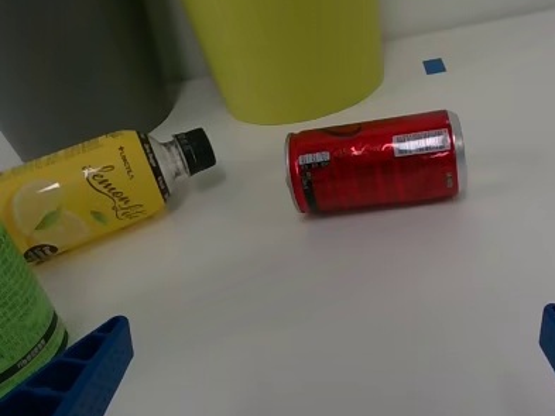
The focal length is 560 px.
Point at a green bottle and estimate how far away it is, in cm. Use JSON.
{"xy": [21, 315], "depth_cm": 25.6}
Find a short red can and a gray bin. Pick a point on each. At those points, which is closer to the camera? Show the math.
Short red can: at (376, 160), depth ≈ 32.4 cm
Gray bin: at (64, 23), depth ≈ 44.6 cm
Depths: 32.4 < 44.6
Answer: short red can
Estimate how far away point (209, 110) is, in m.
0.55
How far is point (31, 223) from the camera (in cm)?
34.7
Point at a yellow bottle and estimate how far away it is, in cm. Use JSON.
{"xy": [92, 195], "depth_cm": 35.4}
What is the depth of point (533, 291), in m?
0.27
